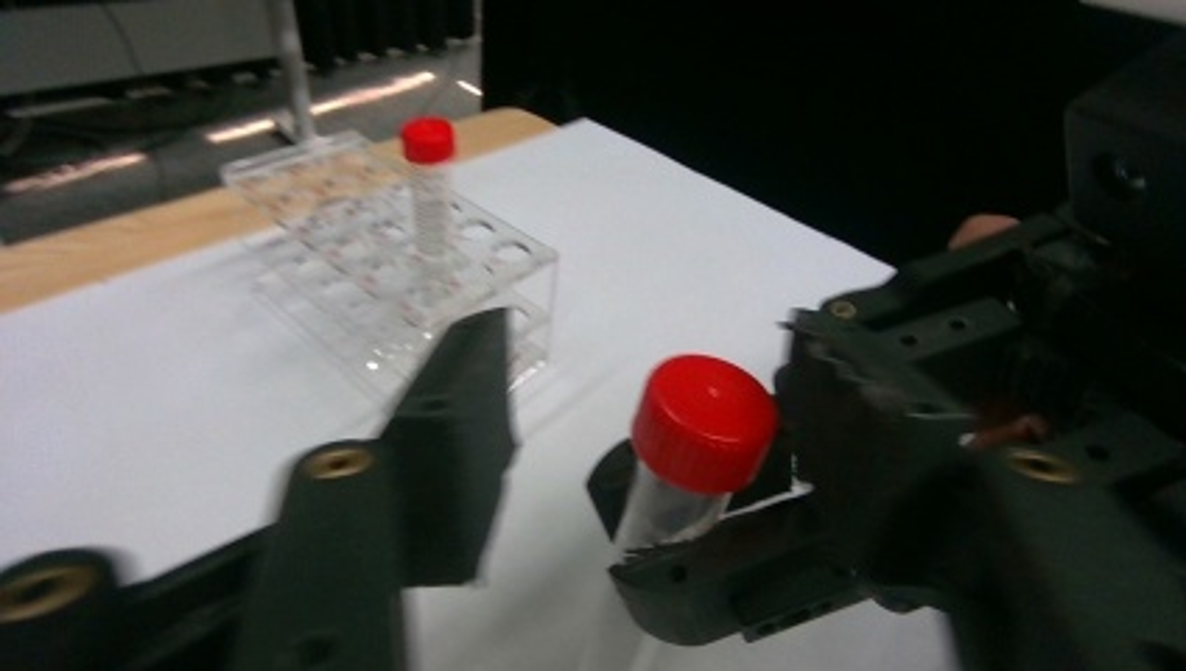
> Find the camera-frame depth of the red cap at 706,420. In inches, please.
Roughly 3.5 in from the viewpoint.
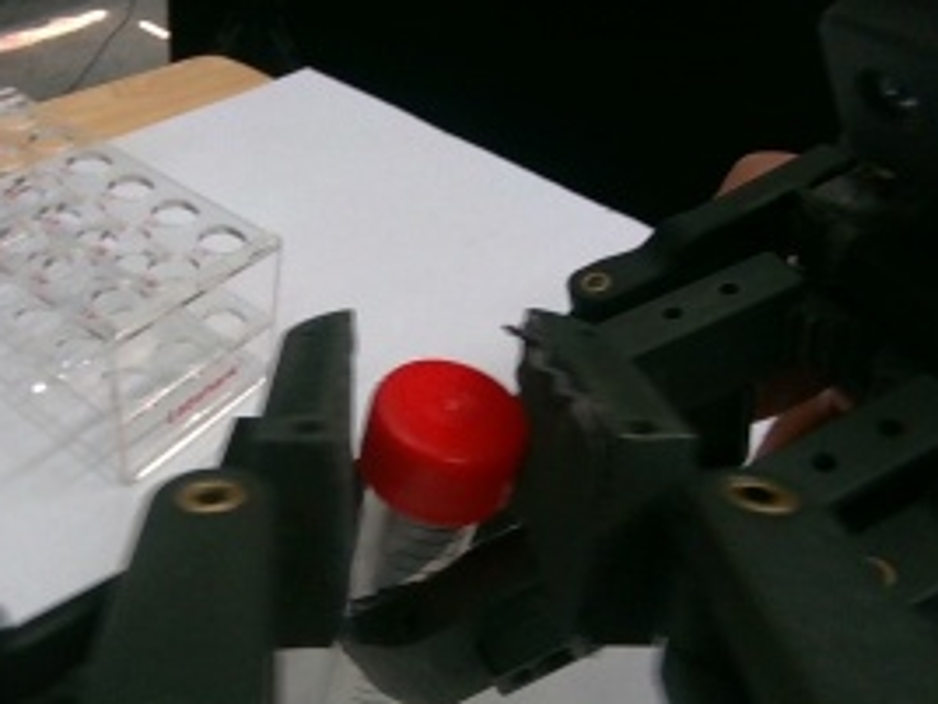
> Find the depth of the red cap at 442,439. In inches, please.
Roughly 3.6 in from the viewpoint.
